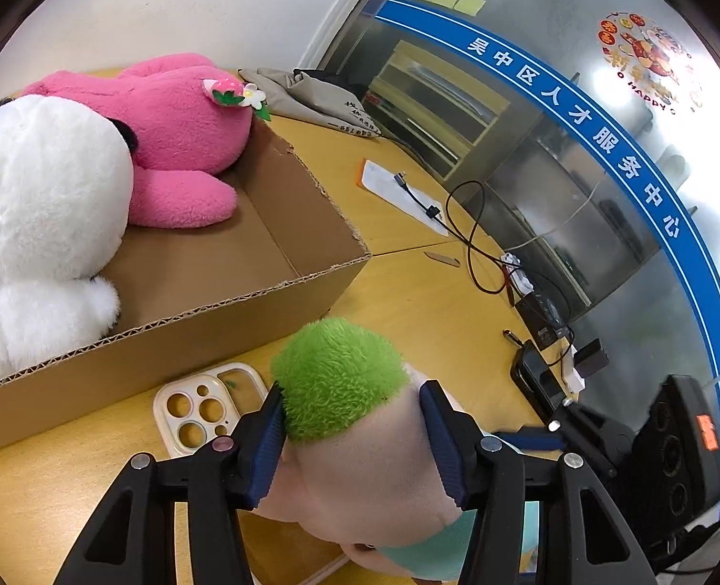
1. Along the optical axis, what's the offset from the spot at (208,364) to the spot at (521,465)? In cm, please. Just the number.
-10.6
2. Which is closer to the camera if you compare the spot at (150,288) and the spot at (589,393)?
spot at (150,288)
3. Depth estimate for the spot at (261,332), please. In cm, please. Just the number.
17.8
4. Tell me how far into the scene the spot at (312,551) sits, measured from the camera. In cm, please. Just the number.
12.6
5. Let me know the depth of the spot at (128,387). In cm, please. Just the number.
11.7
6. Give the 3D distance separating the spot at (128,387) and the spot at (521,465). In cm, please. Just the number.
18.0
